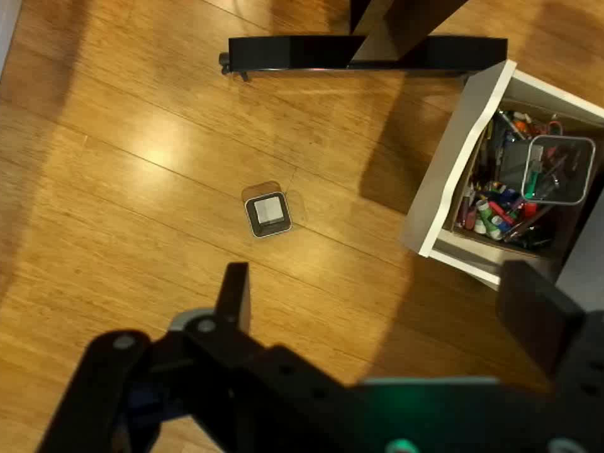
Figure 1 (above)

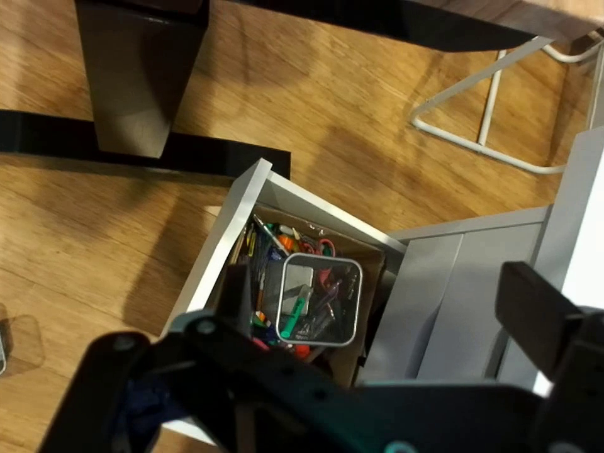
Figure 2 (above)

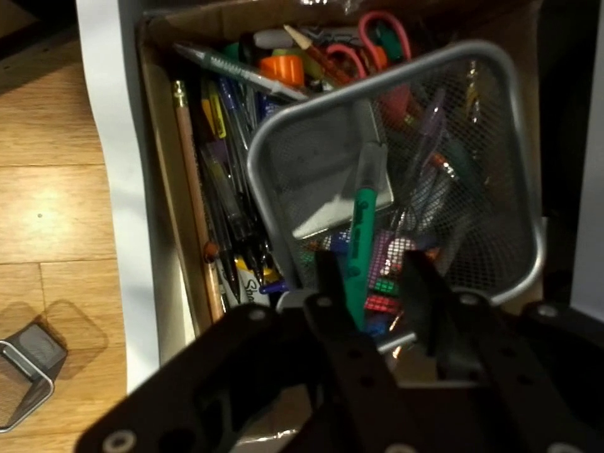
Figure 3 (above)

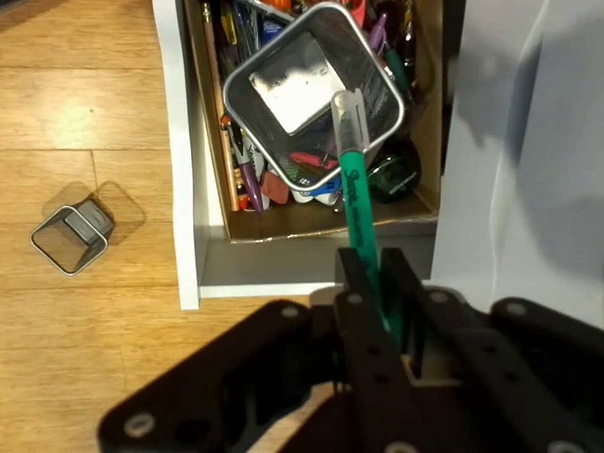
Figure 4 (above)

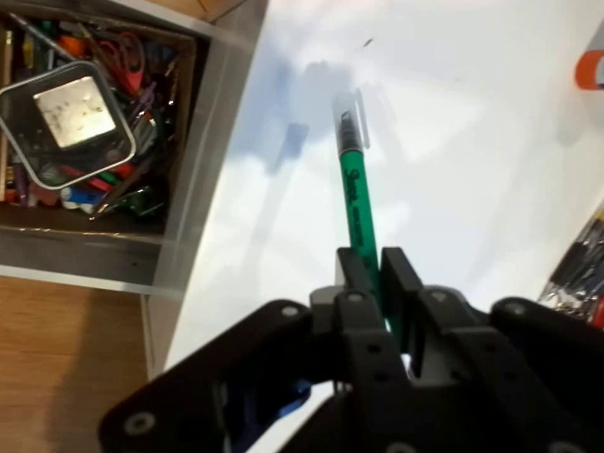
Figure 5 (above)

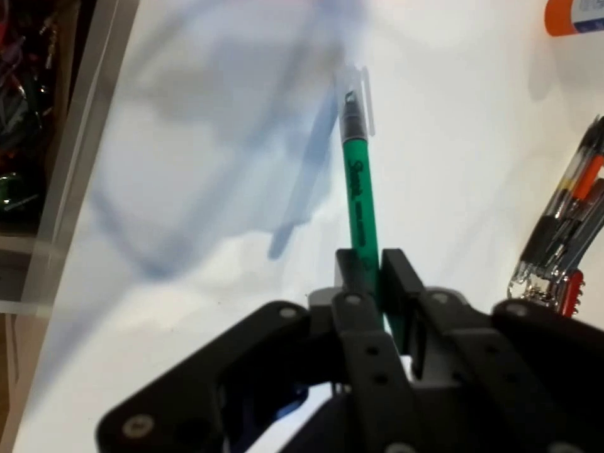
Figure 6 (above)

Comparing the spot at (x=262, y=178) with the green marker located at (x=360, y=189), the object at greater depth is the spot at (x=262, y=178).
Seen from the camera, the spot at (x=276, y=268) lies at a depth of 24.0 cm.
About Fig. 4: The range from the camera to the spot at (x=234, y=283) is 42.3 cm.
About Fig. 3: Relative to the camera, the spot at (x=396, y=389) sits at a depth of 8.5 cm.
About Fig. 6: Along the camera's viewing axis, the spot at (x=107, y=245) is 19.0 cm out.
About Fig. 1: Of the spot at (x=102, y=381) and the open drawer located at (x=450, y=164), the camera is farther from the open drawer located at (x=450, y=164).
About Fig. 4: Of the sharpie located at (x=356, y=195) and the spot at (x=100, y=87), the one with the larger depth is the spot at (x=100, y=87).
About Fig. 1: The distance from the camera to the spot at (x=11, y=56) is 113.4 cm.
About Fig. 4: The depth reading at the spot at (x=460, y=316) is 12.0 cm.
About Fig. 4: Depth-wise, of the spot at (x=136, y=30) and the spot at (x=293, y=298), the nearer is the spot at (x=293, y=298).
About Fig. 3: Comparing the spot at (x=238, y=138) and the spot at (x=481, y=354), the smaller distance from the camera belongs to the spot at (x=481, y=354).
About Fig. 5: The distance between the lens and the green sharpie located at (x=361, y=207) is 17.6 cm.
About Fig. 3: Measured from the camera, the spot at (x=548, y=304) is 12.4 cm away.
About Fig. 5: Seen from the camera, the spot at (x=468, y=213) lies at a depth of 35.3 cm.
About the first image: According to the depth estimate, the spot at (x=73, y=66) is 114.2 cm from the camera.
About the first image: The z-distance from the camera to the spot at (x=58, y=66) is 114.1 cm.
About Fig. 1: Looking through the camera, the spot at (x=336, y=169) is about 119.9 cm away.
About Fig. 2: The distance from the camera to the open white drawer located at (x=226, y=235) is 55.7 cm.
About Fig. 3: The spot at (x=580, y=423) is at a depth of 7.6 cm.
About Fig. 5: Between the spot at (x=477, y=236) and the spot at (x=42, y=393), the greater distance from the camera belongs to the spot at (x=42, y=393).
